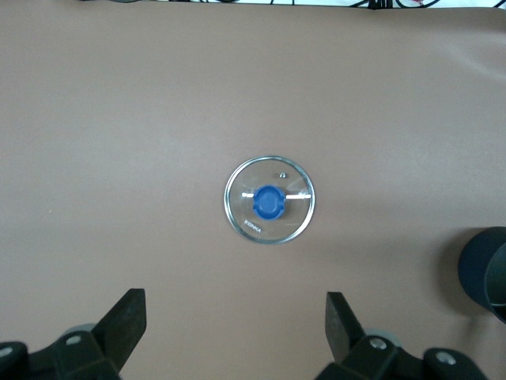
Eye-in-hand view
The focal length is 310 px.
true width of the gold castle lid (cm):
Not in view
